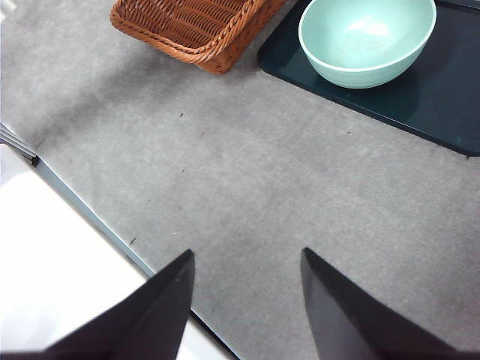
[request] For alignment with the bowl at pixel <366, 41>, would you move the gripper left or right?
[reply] Right
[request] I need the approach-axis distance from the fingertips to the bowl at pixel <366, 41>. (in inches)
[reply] Roughly 11.6 inches
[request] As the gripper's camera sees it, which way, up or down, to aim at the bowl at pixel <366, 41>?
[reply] Up
